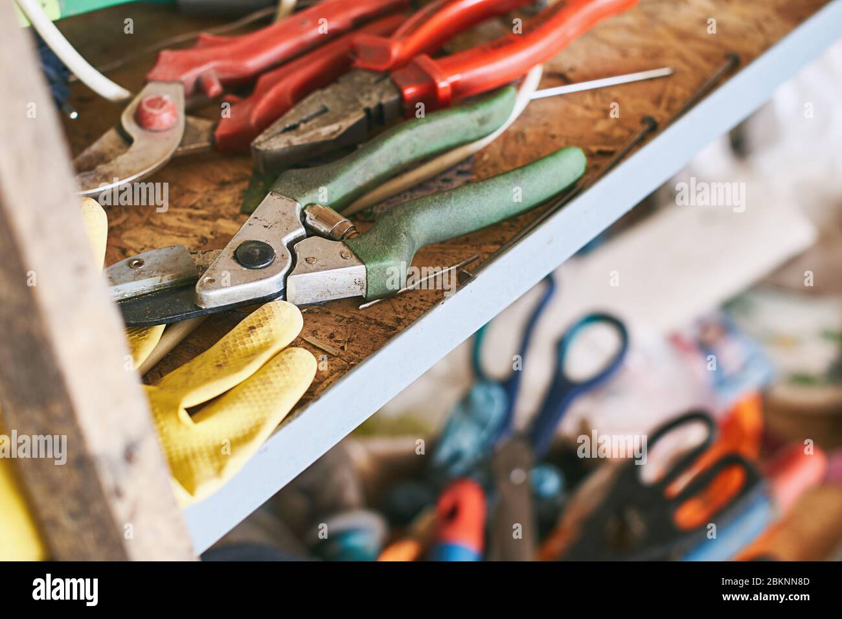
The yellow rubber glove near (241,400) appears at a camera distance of 0.50 metres.
